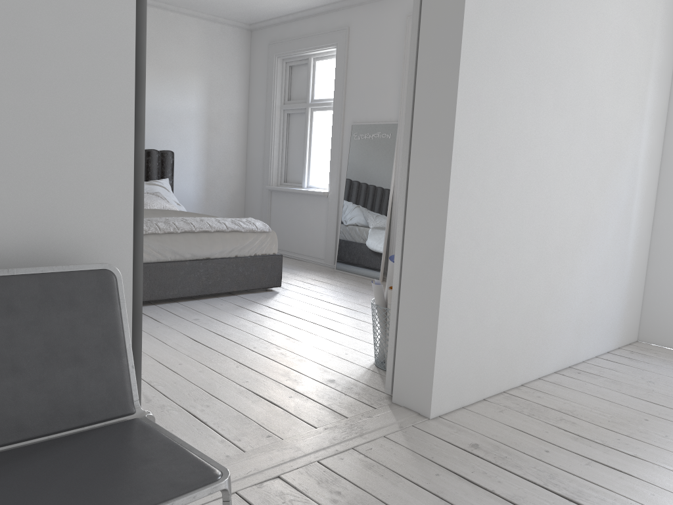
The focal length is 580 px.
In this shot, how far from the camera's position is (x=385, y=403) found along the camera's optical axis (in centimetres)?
269

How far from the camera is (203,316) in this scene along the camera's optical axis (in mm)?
4031

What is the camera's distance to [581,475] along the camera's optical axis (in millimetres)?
2129

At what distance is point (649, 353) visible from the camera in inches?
149

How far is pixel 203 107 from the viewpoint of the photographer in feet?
23.2

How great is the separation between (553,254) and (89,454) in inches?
100

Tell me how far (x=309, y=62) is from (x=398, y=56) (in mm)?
1442

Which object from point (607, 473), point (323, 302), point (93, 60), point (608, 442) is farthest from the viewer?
point (323, 302)

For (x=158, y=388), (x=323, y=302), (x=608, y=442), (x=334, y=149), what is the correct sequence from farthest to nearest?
(x=334, y=149)
(x=323, y=302)
(x=158, y=388)
(x=608, y=442)

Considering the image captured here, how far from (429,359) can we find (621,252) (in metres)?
1.86

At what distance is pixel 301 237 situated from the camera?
268 inches

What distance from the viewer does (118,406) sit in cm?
136

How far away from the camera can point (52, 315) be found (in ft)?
4.23

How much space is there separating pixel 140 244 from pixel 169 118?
5617 millimetres

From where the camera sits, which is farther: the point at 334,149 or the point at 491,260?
the point at 334,149

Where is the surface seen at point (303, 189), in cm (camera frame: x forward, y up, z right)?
(660, 69, -38)

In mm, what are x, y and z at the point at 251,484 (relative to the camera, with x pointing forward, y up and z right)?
(1931, -776, -282)

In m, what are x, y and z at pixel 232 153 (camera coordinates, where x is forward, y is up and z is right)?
(7.42, 1.23, -1.32)

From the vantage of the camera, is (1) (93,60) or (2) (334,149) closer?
(1) (93,60)

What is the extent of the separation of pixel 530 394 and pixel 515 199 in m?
0.98

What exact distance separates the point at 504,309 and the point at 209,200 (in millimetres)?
5150

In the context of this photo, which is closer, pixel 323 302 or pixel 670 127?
pixel 670 127

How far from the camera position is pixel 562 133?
2.97 metres
